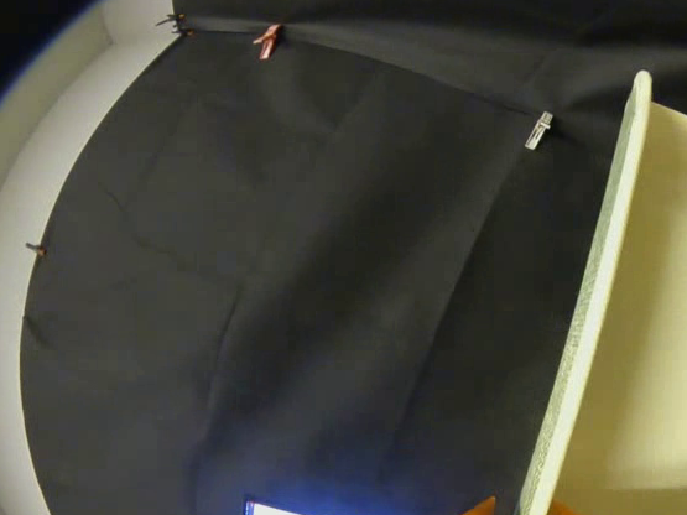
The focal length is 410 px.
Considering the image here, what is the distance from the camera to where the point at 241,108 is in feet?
2.99

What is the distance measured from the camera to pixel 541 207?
31.10 inches

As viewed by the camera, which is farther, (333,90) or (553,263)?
(333,90)

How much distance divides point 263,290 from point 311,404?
27.5cm

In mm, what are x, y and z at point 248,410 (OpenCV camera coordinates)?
(-223, 335, 786)

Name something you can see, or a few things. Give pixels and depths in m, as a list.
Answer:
- black cloth wall [279, 284]: 0.823 m

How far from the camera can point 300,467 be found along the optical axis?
758 millimetres

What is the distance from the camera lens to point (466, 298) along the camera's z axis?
2.561ft

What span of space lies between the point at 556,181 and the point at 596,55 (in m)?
0.34

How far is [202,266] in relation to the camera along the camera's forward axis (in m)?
0.85

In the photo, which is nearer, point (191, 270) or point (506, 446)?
point (506, 446)

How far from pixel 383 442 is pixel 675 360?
0.74 meters

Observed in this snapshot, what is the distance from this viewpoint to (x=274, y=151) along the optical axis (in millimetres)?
877

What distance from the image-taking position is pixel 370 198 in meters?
0.83

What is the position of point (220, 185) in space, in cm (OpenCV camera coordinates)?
(-29.0, -19.0, 88.2)

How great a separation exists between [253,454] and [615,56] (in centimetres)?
117.9

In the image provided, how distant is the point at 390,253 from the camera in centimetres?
80.9

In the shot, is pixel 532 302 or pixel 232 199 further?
pixel 232 199
